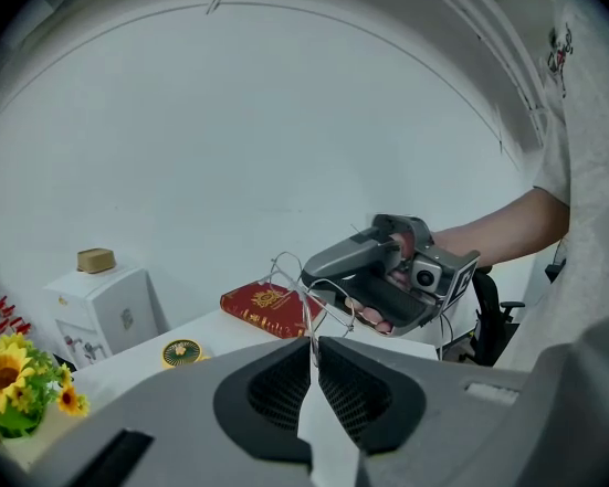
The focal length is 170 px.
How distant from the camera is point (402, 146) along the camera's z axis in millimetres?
658

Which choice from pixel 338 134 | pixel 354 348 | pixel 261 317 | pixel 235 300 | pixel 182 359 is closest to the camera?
pixel 354 348

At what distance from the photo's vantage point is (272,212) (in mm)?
606

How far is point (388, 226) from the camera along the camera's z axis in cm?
19.4

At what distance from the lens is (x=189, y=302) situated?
23.80 inches

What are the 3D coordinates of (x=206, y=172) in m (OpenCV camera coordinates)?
(-0.351, -0.253, 0.533)

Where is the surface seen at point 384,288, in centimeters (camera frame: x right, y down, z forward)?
(9.0, 5.2, 17.3)

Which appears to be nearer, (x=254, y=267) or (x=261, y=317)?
(x=261, y=317)

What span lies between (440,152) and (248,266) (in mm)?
1145

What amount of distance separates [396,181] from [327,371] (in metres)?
0.809

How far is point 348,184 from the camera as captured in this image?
64.3cm

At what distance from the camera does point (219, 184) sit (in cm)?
55.1

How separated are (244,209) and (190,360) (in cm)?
48.3

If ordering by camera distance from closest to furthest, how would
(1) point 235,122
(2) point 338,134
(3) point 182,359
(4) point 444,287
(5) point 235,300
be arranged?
(4) point 444,287, (3) point 182,359, (5) point 235,300, (1) point 235,122, (2) point 338,134

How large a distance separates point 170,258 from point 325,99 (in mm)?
875

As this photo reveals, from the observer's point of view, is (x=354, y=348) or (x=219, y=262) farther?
(x=219, y=262)

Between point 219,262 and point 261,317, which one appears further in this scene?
point 219,262

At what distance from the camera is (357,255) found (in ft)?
0.515

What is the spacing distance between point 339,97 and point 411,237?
733 millimetres

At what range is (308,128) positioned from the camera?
57.4 centimetres

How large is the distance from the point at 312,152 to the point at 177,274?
704 millimetres

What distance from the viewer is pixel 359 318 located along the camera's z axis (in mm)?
174

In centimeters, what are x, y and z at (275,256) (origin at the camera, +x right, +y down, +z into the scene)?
(-11.1, 5.1, 63.9)
